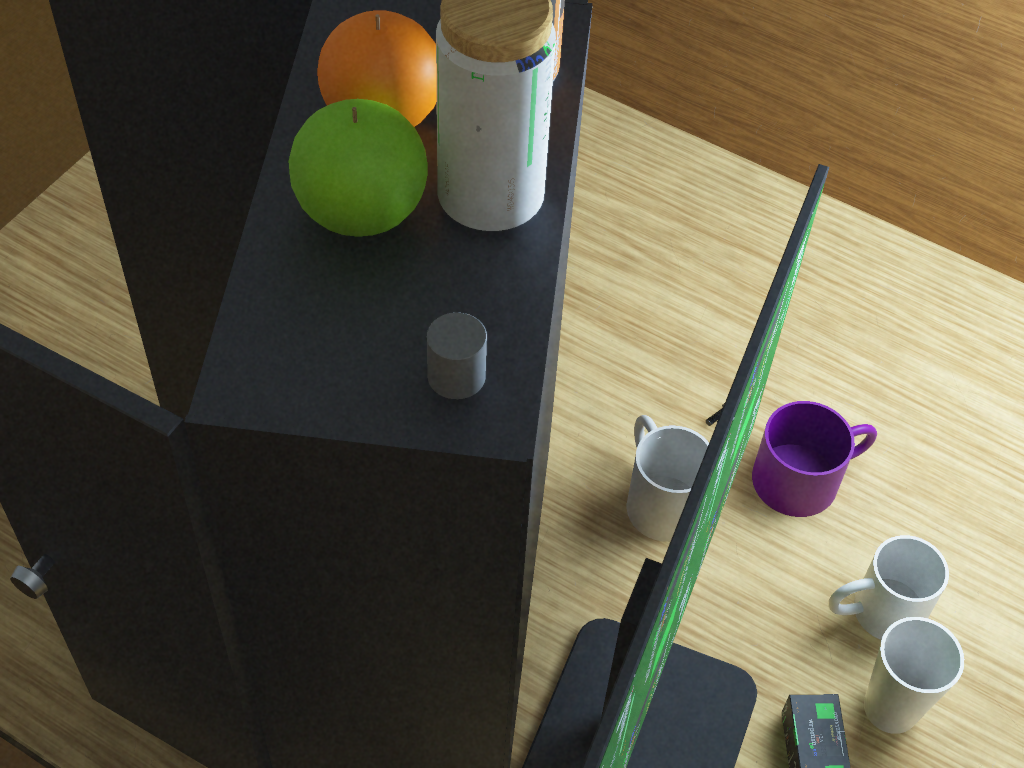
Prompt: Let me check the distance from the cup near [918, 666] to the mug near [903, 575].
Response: about 0.11 metres

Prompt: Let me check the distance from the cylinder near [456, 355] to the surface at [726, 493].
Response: about 0.49 metres

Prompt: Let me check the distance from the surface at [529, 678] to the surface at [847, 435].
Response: about 0.38 metres

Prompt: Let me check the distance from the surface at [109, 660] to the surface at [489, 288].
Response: about 0.52 metres

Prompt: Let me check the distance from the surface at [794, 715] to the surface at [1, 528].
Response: about 0.75 metres

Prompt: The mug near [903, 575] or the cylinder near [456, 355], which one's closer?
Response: the cylinder

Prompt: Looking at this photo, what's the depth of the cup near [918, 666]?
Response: about 1.31 metres

